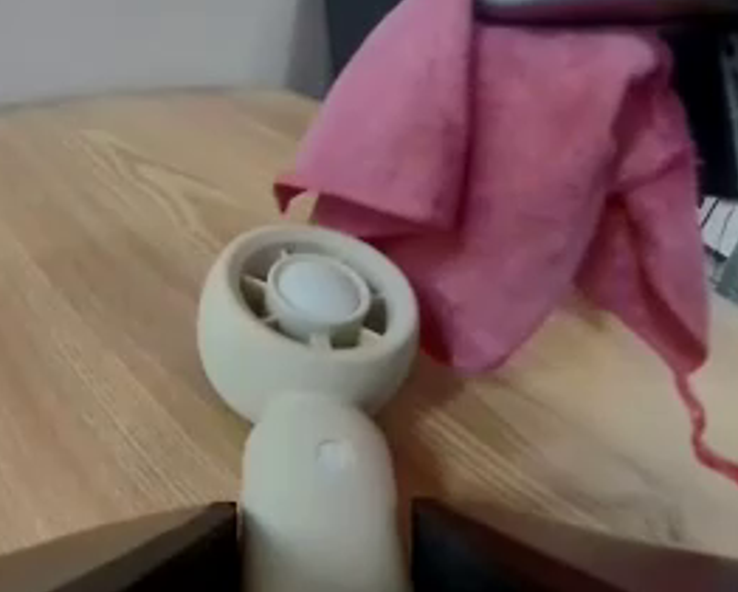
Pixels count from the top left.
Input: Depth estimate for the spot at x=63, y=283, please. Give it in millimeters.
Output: Approx. 165 mm
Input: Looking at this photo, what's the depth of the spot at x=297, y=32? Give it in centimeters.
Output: Approx. 62.8 cm
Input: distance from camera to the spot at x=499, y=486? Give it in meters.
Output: Approx. 0.146 m
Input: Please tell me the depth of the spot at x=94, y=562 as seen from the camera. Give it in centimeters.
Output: Approx. 5.6 cm
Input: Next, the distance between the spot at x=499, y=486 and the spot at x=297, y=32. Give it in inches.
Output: Approx. 28.2 in
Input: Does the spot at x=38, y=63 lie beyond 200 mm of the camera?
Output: Yes
